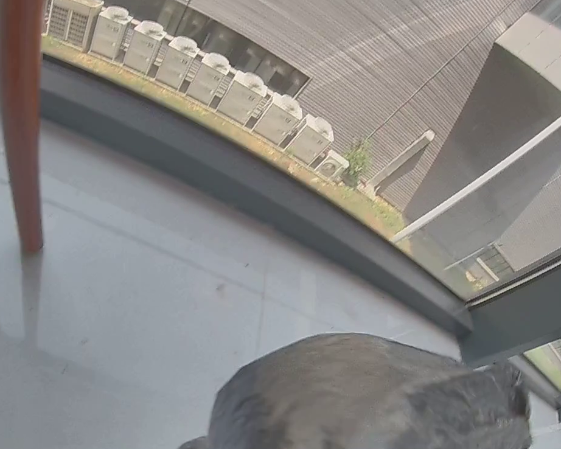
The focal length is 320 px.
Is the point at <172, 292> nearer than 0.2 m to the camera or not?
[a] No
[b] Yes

a

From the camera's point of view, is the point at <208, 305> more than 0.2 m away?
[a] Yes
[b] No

a

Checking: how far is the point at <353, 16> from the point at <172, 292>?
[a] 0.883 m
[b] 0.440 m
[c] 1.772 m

b

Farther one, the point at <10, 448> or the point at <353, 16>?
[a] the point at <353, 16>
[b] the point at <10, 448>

a

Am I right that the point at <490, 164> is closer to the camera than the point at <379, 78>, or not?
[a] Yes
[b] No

b

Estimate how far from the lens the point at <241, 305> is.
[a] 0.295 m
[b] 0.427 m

b

